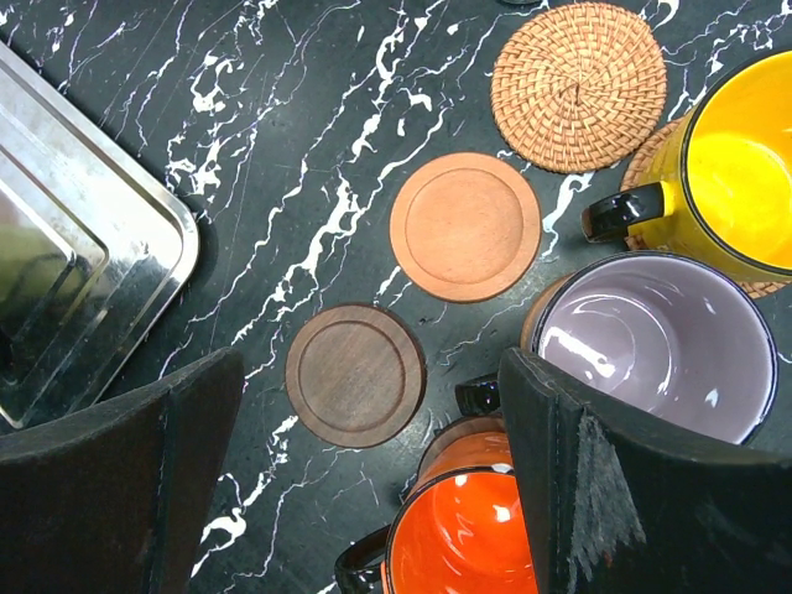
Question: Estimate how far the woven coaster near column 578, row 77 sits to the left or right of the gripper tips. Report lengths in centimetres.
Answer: 11.7 cm to the right.

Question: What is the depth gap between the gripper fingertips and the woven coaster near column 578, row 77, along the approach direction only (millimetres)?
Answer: 194 mm.

